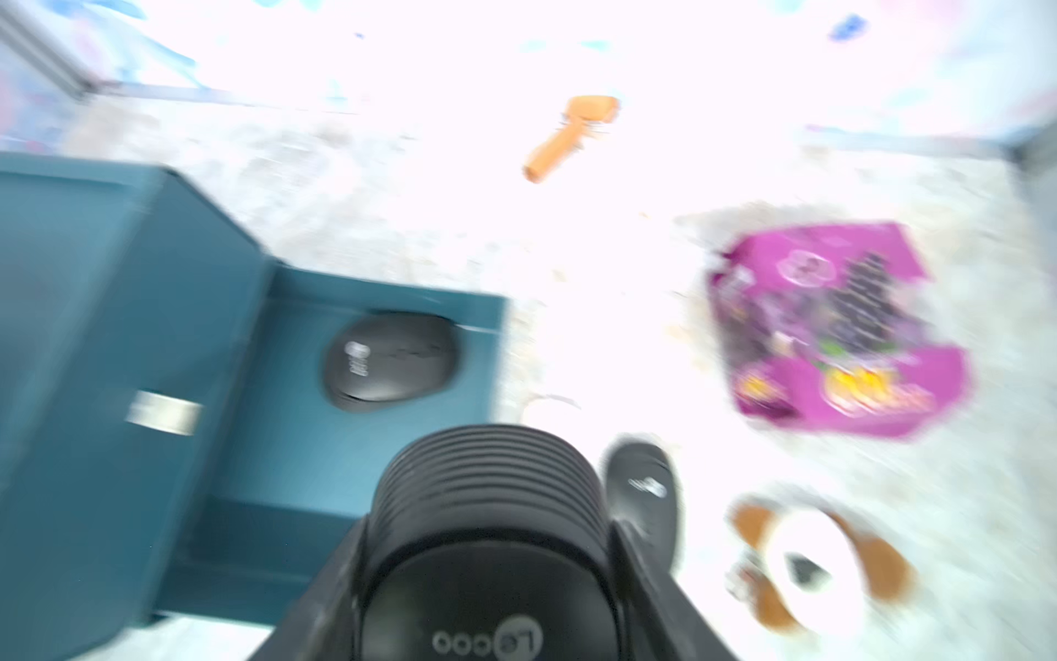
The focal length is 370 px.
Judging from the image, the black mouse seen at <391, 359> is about 95 millimetres long.
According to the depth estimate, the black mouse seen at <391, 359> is 261 millimetres from the camera.
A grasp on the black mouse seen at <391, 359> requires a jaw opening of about 65 millimetres.
